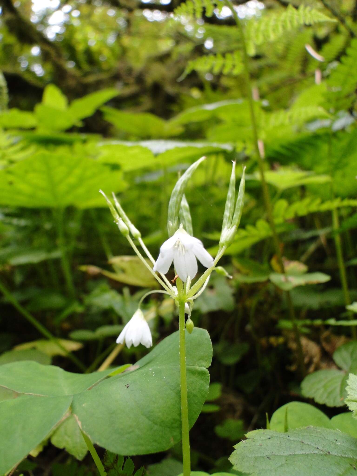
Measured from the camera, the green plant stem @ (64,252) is 12.7 in away.
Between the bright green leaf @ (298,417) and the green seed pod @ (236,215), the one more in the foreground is the green seed pod.
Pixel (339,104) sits 9.8 in from the camera.
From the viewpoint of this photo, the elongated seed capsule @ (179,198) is 5.8 in away.
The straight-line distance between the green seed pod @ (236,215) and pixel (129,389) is 2.8 in.
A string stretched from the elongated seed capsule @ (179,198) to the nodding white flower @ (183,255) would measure 0.8 in.
